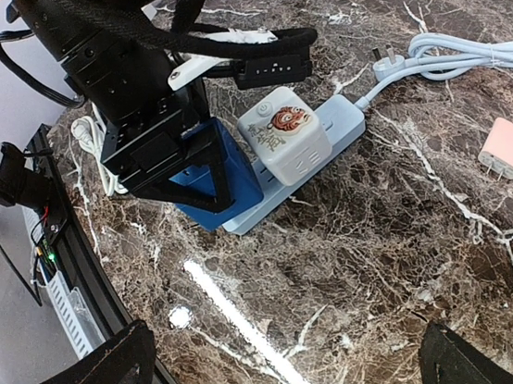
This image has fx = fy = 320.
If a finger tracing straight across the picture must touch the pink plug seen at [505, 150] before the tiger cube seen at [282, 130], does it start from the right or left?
Right
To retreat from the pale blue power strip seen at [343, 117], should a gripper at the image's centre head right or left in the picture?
Left
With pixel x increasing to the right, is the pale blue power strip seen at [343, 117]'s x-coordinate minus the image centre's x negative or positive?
Positive
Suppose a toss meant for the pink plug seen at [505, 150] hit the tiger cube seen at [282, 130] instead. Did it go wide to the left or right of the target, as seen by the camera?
Left
